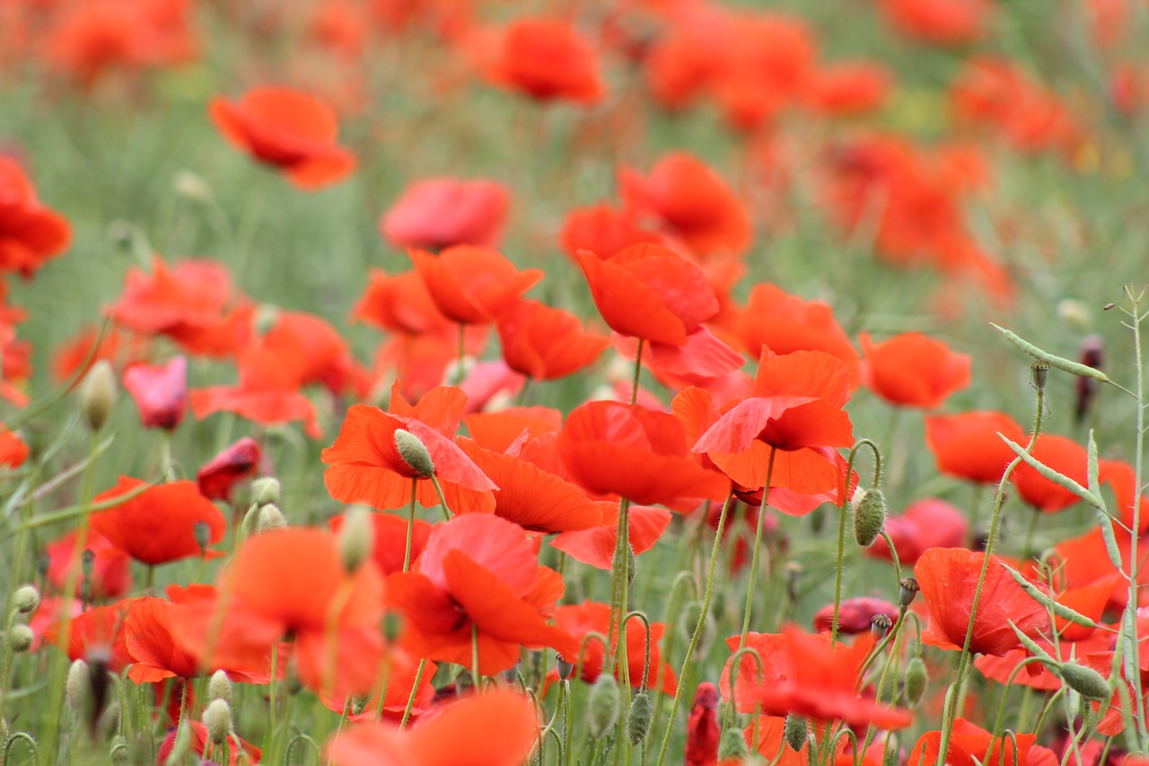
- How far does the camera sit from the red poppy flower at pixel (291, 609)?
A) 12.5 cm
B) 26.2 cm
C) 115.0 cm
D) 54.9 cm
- D
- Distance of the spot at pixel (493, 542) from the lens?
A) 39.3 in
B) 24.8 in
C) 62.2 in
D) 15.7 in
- B
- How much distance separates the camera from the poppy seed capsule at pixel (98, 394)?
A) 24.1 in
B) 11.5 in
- A
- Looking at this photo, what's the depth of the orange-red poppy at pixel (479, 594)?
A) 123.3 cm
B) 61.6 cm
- B
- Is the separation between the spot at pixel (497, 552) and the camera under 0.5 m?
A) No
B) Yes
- A
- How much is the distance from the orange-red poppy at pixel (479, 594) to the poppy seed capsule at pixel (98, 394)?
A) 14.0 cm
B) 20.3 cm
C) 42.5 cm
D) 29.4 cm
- A
